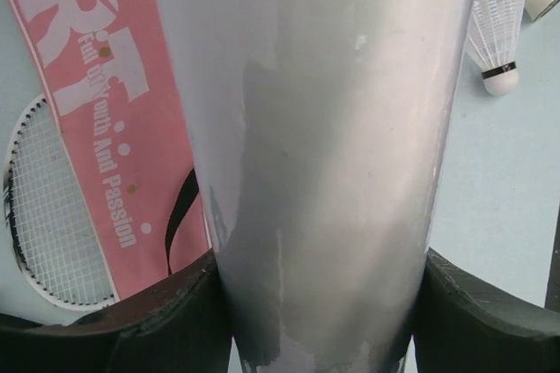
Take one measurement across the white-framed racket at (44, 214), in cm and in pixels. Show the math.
Real size ≈ 21.3 cm
Edges: (14, 128), (78, 310)
Size in pixels = sqrt((78 - 14)^2 + (310 - 128)^2) = 193 px
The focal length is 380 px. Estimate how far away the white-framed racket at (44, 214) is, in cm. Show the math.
Distance = focal length * real size / size in pixels = 380 * 21.3 / 193 = 41.9 cm
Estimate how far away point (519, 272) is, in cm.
32.0
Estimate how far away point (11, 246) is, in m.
0.404
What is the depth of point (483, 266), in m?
0.325
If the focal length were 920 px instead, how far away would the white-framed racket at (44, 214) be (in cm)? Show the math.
Distance = focal length * real size / size in pixels = 920 * 21.3 / 193 = 101.5 cm
